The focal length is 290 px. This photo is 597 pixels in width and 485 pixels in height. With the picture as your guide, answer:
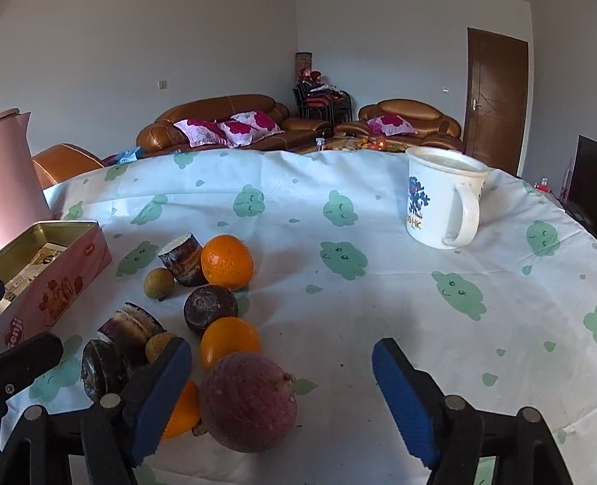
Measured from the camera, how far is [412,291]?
23.9 cm

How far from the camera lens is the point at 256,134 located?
2716mm

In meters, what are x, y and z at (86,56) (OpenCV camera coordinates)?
(-1.781, -1.673, 1.640)

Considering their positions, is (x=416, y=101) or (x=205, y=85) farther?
(x=416, y=101)

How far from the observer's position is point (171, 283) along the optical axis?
22.9 centimetres

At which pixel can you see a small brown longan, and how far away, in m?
(159,284), 0.222 m

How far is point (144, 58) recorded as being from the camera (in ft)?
7.018

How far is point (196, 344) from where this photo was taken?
188mm

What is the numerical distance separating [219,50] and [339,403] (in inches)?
145.96

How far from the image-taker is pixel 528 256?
250mm

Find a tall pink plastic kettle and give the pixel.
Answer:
(3, 178)

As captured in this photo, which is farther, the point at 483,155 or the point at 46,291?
the point at 483,155

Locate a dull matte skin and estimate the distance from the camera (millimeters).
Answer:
(247, 402), 108 millimeters

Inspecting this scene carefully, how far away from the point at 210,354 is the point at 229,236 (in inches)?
4.11

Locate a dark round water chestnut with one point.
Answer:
(210, 307)

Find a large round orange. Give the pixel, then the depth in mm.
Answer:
(226, 262), 221 mm

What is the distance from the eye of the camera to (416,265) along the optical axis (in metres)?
0.273

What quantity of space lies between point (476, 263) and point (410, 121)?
349.4cm

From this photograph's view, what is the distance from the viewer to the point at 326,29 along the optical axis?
3.598 metres

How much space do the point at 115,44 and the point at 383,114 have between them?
123.22 inches

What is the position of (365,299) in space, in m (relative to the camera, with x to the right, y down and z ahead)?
(0.055, 0.046, 0.230)

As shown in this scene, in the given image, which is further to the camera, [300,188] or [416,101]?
[416,101]
